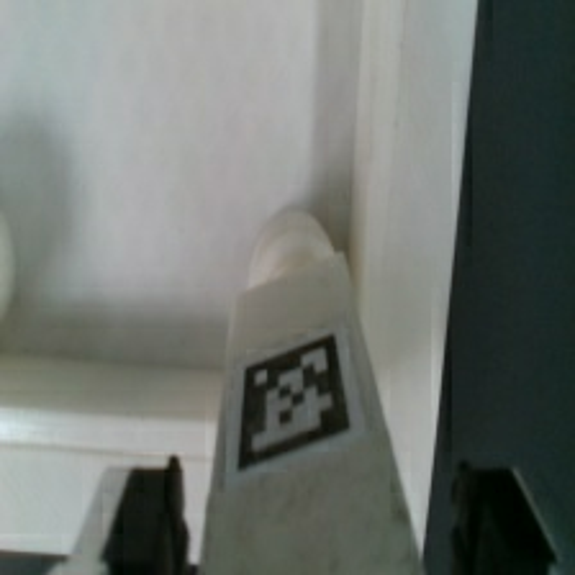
Input: What is the distance between the camera and the leg at (304, 386)?
A. 17 centimetres
B. 8 centimetres
C. 83 centimetres
D. 38 centimetres
Output: B.
Input: Roughly how far is the spot at pixel (255, 83) from the leg at (304, 386) in the actual scene?
A. 8 centimetres
B. 4 centimetres
Output: A.
Input: In terms of distance to the camera, which is greater: the spot at pixel (345, 324) or the spot at pixel (255, 83)?
A. the spot at pixel (345, 324)
B. the spot at pixel (255, 83)
Output: B.
Input: Please report the distance between the lens and the spot at pixel (473, 352).
A. 4 centimetres
B. 2 centimetres
C. 16 centimetres
D. 8 centimetres
Output: C.
Input: Report the depth value at the spot at pixel (322, 47).
A. 14 centimetres
B. 22 centimetres
C. 37 centimetres
D. 61 centimetres
Output: A.
Input: How far away from the viewer does the spot at pixel (21, 165) sit?
A. 3 centimetres
B. 29 centimetres
C. 6 centimetres
D. 14 centimetres
Output: D.
